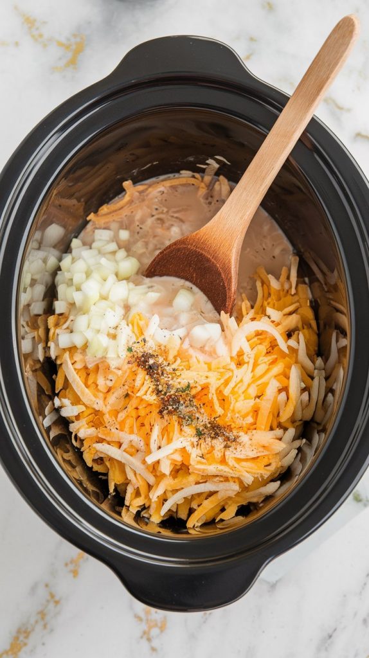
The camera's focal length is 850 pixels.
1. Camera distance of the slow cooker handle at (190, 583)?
54.2 cm.
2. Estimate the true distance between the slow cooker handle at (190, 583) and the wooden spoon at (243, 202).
26.0 cm.
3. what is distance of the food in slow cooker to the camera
61.9 cm.
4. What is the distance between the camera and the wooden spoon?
60.1 cm.
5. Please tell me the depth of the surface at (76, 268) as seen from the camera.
65.1 cm.
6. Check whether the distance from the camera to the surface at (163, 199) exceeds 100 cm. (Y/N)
N.
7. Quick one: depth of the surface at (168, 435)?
60.2 cm.
